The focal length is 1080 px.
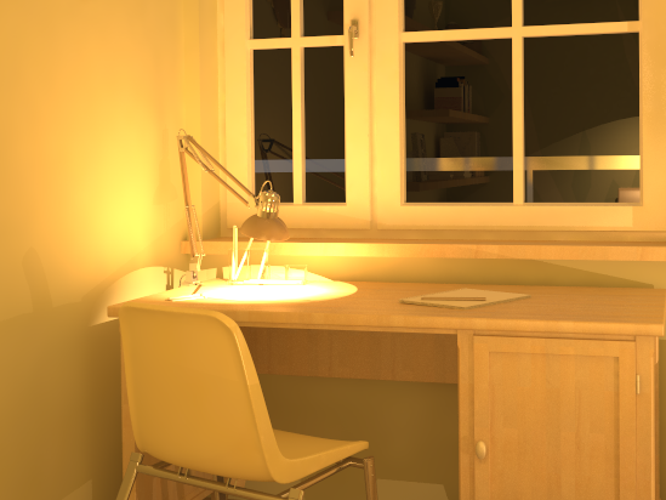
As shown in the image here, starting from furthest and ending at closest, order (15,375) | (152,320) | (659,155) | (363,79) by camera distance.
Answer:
(363,79) > (659,155) > (15,375) > (152,320)

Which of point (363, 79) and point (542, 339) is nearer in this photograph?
point (542, 339)

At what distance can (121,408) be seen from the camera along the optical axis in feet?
9.40

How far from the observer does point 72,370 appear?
113 inches

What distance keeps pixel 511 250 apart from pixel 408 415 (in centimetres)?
61

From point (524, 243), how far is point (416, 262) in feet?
1.09

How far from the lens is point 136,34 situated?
10.4ft

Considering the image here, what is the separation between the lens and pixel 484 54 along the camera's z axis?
10.9 ft

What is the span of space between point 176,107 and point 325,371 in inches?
37.8

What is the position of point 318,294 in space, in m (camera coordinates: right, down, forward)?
(-0.04, 0.12, 3.02)

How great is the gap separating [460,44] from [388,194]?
0.53 metres

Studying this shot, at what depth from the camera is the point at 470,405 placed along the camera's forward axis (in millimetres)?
2574

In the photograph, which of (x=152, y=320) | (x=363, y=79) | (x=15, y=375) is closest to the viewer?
(x=152, y=320)

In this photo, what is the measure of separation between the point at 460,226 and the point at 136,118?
3.44 ft

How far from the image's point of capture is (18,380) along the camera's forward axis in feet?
8.68

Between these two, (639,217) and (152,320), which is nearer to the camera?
(152,320)

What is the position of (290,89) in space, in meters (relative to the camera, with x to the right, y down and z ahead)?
(-0.14, -0.53, 3.53)

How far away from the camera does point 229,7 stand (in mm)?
3542

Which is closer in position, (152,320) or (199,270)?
(152,320)

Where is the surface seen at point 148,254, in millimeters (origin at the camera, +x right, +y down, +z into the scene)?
(-557, 12, 3267)

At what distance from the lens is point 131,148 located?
315 cm

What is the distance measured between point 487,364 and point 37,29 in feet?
4.53

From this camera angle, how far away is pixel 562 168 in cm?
328
